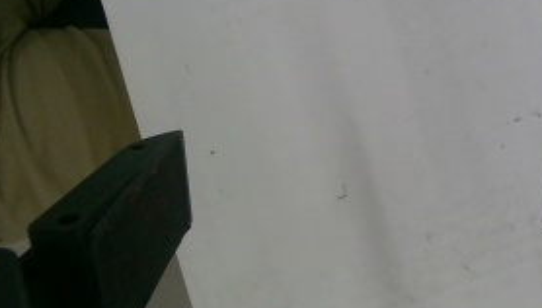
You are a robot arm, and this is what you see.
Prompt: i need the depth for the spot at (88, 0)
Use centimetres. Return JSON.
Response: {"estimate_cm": 46.8}

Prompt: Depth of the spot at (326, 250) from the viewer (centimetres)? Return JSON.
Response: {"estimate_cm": 24.2}

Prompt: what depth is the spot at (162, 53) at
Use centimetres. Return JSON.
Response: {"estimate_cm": 24.8}

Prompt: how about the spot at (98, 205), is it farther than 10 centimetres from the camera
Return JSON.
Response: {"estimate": false}

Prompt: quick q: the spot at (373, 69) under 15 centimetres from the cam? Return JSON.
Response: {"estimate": false}

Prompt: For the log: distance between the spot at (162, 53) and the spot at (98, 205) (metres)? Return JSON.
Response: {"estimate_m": 0.192}

